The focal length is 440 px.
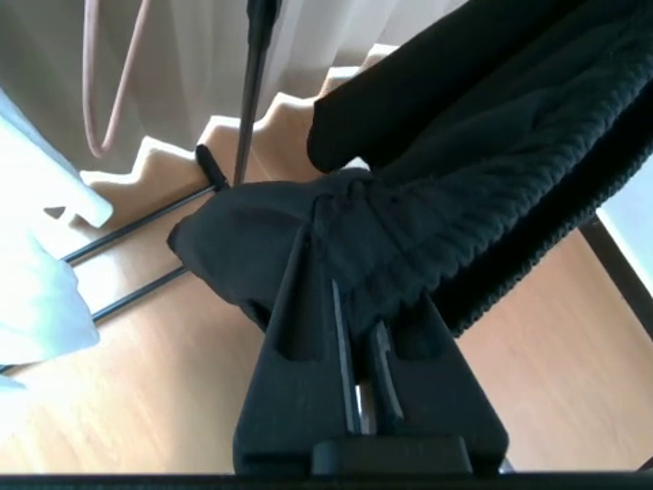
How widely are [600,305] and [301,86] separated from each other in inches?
46.82

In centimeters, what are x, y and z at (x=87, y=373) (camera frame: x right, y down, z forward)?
(-59.5, 32.1, 107.2)

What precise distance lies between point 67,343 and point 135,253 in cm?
51.4

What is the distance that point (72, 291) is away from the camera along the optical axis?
0.77 m

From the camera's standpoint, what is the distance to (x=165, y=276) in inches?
45.27

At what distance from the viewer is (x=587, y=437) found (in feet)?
4.45

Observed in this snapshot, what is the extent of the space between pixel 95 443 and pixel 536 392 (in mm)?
1235

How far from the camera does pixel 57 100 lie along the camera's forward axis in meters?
0.72

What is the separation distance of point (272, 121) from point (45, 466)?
1079mm

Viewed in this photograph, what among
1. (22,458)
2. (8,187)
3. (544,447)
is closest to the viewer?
(8,187)

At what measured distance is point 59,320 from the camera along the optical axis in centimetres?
66.1

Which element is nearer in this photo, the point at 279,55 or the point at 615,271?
the point at 279,55

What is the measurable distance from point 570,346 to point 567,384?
0.12 m

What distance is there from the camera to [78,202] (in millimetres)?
698

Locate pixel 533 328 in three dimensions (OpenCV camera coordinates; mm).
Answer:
(644, 260, 1396)

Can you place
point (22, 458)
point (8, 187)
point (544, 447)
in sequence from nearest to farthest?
point (8, 187) → point (22, 458) → point (544, 447)

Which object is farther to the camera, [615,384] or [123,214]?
[615,384]

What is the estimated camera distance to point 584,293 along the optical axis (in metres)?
1.47

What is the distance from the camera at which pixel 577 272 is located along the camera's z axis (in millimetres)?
1483

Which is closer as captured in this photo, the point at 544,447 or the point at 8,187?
the point at 8,187

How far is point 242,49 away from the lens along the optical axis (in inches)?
37.82

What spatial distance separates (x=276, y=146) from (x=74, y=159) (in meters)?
0.57

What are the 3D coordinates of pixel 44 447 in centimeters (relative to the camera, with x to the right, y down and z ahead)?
(-67.9, 48.6, 102.4)
